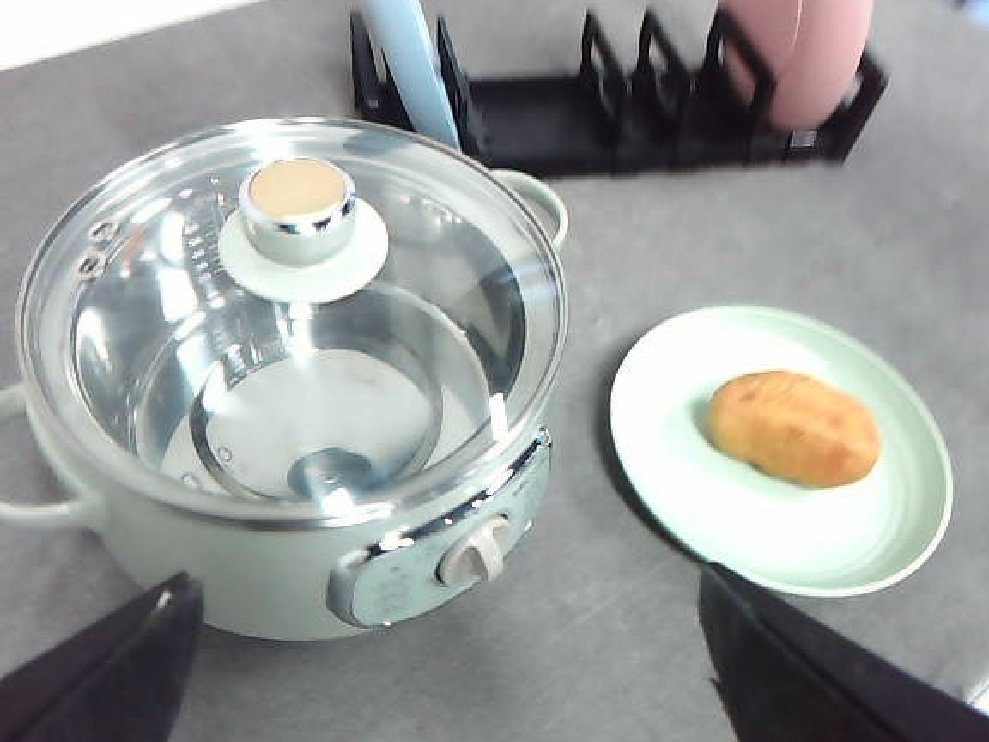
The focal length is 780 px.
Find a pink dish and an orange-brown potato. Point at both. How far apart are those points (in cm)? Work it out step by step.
Pink dish: pixel (800, 48), depth ≈ 56.3 cm
Orange-brown potato: pixel (795, 428), depth ≈ 43.9 cm
Offset in the image plane ≈ 27.4 cm
Depth offset = 56.3 − 43.9 = 12.4 cm
Straight-line distance = √(offset in the image plane² + depth offset²) = √(27.4² + 12.4²) = 30.1 cm
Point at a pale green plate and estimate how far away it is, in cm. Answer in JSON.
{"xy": [672, 443], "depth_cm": 48.8}
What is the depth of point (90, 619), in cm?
40.2
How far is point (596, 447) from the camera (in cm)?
48.4
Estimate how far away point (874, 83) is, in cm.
60.9
